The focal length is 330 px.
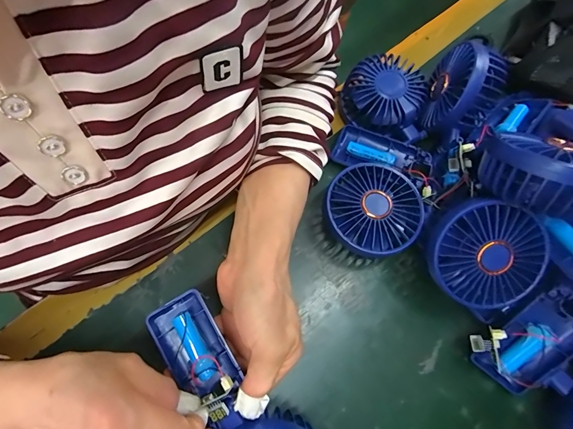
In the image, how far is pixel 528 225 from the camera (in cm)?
26.5

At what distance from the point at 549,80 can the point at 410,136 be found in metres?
0.165

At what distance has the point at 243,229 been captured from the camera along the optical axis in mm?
242

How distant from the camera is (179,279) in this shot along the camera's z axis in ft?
0.962

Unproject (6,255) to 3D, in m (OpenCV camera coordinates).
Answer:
(-0.166, 0.024, 0.182)

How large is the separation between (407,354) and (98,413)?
24.6 centimetres

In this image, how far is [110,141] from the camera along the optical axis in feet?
0.543

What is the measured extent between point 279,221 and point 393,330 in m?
0.163

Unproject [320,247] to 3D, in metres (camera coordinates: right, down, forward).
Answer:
(0.031, 0.032, 0.322)

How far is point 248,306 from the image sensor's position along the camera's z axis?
0.204 metres

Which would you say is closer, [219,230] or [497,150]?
[497,150]

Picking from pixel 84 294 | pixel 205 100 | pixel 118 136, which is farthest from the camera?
pixel 84 294

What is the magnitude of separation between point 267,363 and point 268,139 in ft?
0.558

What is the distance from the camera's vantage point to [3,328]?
10.46 inches

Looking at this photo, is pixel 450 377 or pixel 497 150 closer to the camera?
pixel 497 150

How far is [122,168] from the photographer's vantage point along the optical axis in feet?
0.601

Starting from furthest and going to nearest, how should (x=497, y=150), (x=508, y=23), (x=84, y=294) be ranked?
(x=508, y=23), (x=84, y=294), (x=497, y=150)

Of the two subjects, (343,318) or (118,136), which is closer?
(118,136)

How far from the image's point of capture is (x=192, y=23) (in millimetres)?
145

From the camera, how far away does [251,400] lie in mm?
211

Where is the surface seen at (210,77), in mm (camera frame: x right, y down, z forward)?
(-42, -74, 175)

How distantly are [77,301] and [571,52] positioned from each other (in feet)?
1.824

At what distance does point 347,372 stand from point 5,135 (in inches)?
11.44
